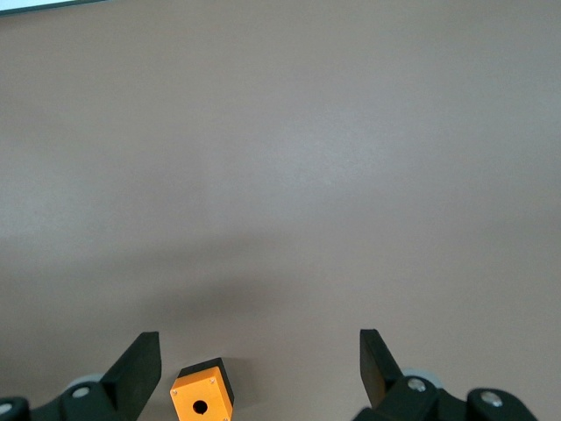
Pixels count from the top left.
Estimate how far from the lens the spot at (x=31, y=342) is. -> 554 mm
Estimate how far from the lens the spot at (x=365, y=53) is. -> 534 mm
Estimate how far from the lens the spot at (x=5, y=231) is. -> 542 mm
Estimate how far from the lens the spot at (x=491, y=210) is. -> 555 mm
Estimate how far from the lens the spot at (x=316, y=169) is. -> 545 mm
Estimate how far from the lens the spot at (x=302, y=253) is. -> 554 mm
